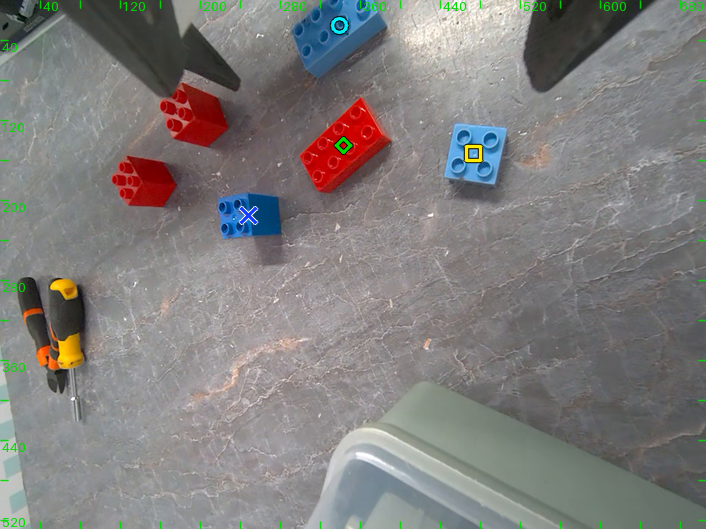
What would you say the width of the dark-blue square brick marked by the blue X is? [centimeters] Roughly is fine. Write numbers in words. Three centimetres.
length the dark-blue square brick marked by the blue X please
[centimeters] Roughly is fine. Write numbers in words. Five centimetres.
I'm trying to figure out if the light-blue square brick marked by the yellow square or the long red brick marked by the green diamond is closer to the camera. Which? The light-blue square brick.
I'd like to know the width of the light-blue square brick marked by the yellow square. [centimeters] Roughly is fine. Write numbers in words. Three centimetres.
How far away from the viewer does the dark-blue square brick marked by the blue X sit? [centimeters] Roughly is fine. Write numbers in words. Twenty-eight centimetres.
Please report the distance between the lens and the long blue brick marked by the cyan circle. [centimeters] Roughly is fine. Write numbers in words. Twenty-four centimetres.
